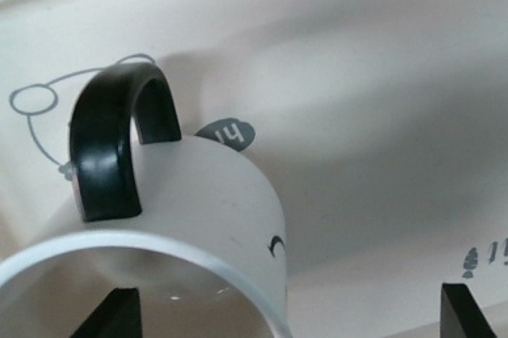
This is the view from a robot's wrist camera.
Question: fingers -> the cup at 173,218: lateral, vertical, depth? Tell me briefly.
Answer: 32 millimeters left, 33 millimeters up and 20 millimeters back to reach the cup at 173,218.

Question: Identify whether the black handle at 127,92 is left or right of the gripper in the image. Tell me briefly.
Answer: Confirmed: left.

Question: The black handle at 127,92 relative to the end effector axis, up/down, as seen from the wrist camera? Tell me briefly.
Answer: Nudge it 67 millimeters up.

